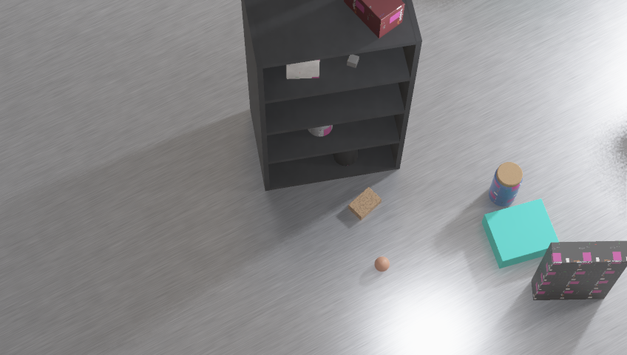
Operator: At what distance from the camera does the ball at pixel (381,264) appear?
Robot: Somewhere near 318 centimetres.
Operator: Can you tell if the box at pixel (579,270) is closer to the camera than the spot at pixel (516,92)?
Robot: Yes
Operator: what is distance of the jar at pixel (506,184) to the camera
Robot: Roughly 316 centimetres.
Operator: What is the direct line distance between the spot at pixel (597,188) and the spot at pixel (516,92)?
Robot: Around 35 centimetres, point to point.
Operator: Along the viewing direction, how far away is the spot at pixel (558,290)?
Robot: That's 311 centimetres.
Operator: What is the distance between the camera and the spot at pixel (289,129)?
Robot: I'd say 299 centimetres.
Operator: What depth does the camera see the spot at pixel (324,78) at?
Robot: 286 centimetres, roughly.
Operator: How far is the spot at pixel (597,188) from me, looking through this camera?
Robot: I'd estimate 331 centimetres.
